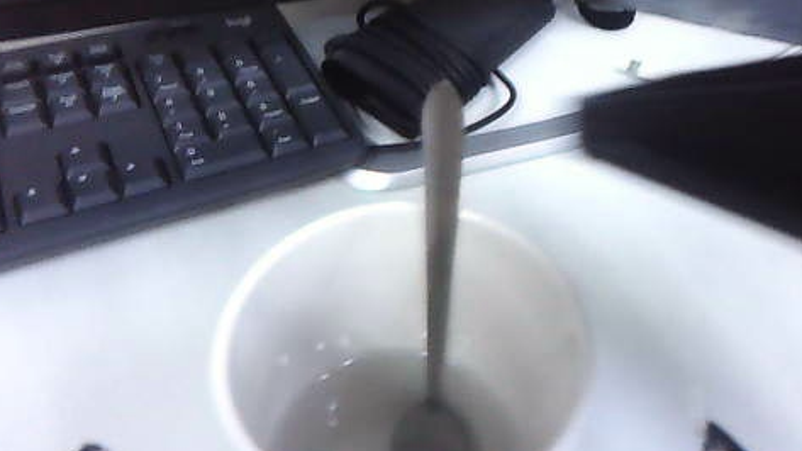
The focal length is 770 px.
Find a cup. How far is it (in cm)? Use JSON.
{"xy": [319, 339], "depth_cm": 21.4}
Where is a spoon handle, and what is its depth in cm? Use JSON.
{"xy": [439, 119], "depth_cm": 17.3}
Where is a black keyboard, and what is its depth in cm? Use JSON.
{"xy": [63, 144], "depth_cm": 34.1}
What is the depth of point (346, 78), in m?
0.403
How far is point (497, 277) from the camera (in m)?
0.202
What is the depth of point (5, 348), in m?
0.293
